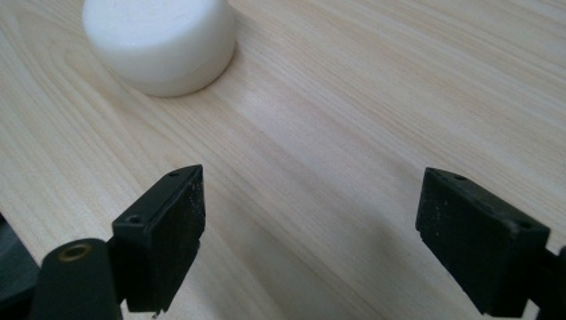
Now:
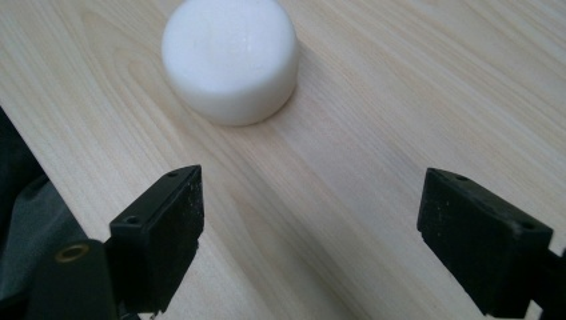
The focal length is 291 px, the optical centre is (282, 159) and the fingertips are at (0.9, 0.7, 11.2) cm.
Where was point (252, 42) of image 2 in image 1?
out of view
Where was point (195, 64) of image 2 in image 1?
[115, 23]
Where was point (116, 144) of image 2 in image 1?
[50, 131]
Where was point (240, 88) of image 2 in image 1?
[163, 39]
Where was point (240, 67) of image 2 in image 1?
[161, 20]
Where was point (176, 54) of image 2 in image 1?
[95, 15]
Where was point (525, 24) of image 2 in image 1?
out of view
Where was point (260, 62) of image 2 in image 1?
[183, 11]
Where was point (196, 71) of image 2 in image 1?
[116, 29]
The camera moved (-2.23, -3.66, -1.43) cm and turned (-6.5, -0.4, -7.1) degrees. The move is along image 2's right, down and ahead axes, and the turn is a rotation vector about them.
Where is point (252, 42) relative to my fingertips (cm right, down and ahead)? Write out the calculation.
Match in image 1: out of view, so can't triangulate
Depth ≈ 13.0 cm
Right of the camera = (x − centre x) × depth ÷ focal length = (252 − 282) × 13.0 ÷ 291 = -1.3 cm
Down from the camera = (y − centre y) × depth ÷ focal length = (42 − 159) × 13.0 ÷ 291 = -5.2 cm
From the fingertips = (right, down, depth) − fingertips = (-1.3, -5.2, 13.0) − (0.9, 0.7, 11.2) = (-2.2, -5.9, 1.8) cm
If I closed now, would that point be between the fingertips? no
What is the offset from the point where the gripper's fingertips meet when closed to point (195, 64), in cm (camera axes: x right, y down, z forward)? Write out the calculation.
Match in image 1: (115, 23)
Lens distortion: small
Corrected for the turn = (115, 23) rotated by (6.5, 0.4, 7.1) degrees = (128, -40)
Disparity in y = -40 − 64 = -104 px
Pixels from centre = -40 − 159 = -199 px
Depth = (focal length × move down − pixels from centre × move ahead) ÷ disparity = (291 × (-3.66) − (-199) × (-1.43)) ÷ (-104) = (-1065.06 − 284.57) ÷ (-104) = -1349.63 ÷ (-104) = 13.0 cm
Right of the camera = (x − centre x) × depth ÷ focal length = (195 − 282) × 13.0 ÷ 291 = -3.9 cm
Down from the camera = (y − centre y) × depth ÷ focal length = (64 − 159) × 13.0 ÷ 291 = -4.2 cm
From the fingertips = (right, down, depth) − fingertips = (-3.9, -4.2, 13.0) − (0.9, 0.7, 11.2) = (-4.8, -4.9, 1.8) cm
If I closed now, would that point be between the fingertips? no
